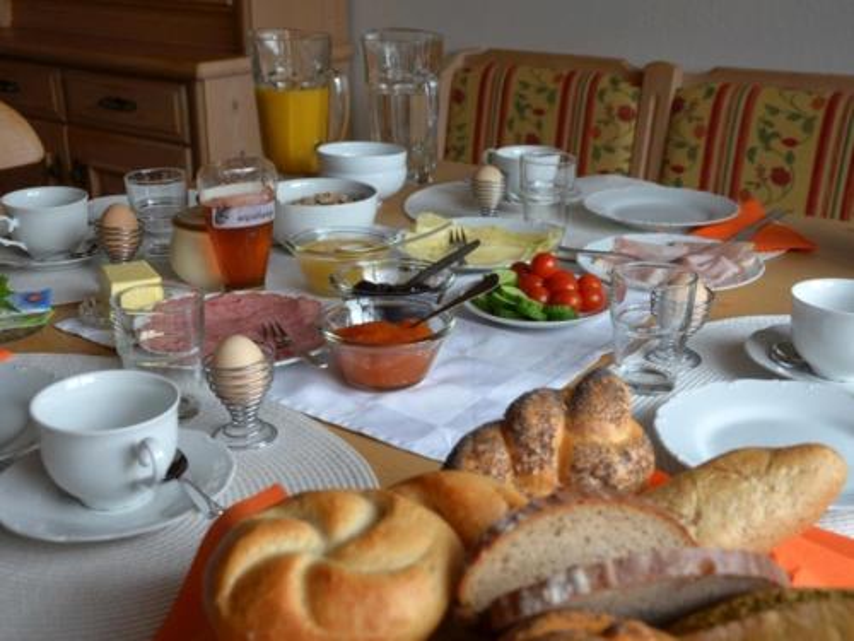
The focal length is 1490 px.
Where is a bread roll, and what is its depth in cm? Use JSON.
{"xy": [754, 494], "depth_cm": 86.5}
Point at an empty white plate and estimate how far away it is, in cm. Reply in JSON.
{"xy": [661, 207], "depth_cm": 172.1}
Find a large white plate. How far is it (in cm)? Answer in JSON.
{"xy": [663, 240], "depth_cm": 156.2}
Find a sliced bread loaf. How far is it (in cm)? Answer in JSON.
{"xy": [643, 585], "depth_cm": 77.3}
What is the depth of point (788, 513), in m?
0.870
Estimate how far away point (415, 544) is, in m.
0.800
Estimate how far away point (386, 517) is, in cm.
81.1
